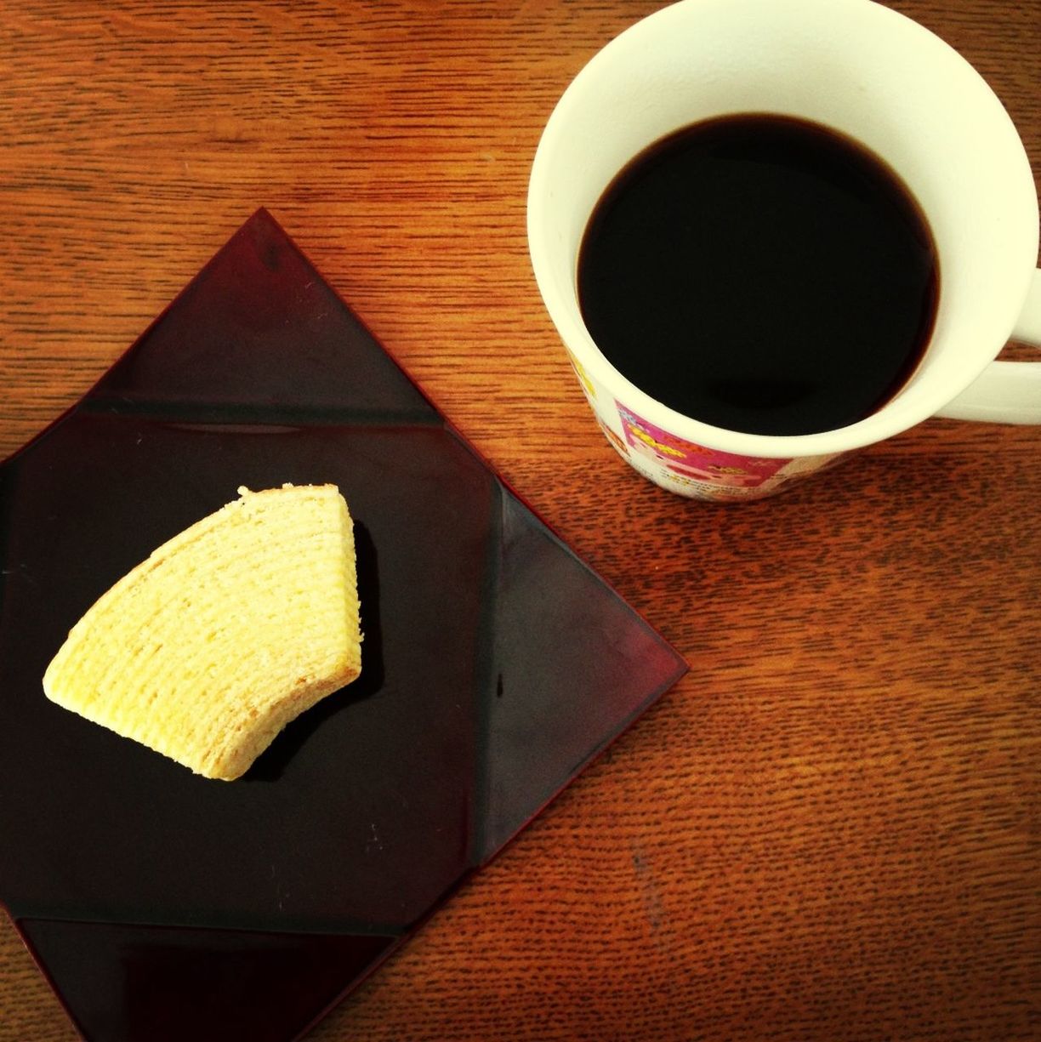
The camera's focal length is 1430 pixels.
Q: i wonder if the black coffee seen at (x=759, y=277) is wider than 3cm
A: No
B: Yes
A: B
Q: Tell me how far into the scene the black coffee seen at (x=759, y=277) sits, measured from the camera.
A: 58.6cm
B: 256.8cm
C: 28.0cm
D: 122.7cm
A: C
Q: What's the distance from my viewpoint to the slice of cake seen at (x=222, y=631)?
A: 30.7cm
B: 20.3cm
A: A
